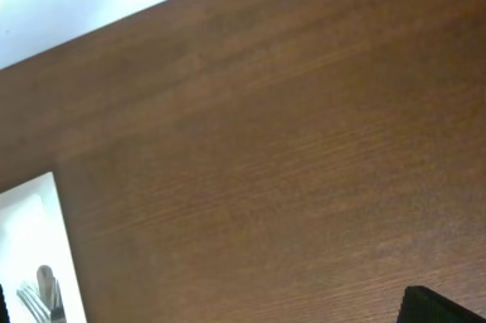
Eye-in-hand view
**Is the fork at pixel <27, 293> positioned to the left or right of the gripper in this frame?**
Left

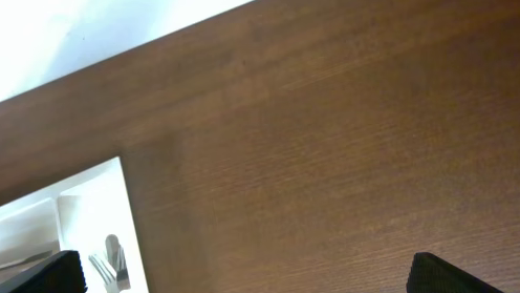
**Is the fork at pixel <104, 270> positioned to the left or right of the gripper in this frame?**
Left

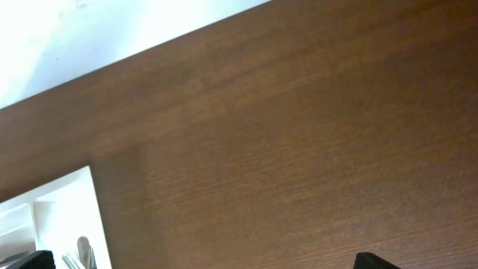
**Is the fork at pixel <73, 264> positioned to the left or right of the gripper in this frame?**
Left

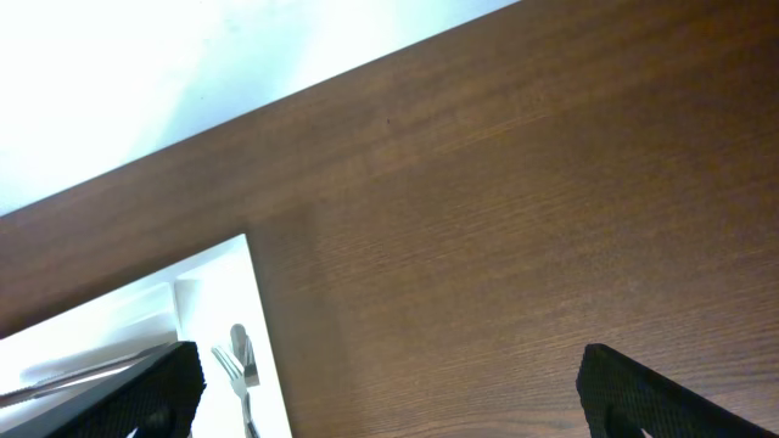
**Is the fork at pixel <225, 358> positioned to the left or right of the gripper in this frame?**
Left

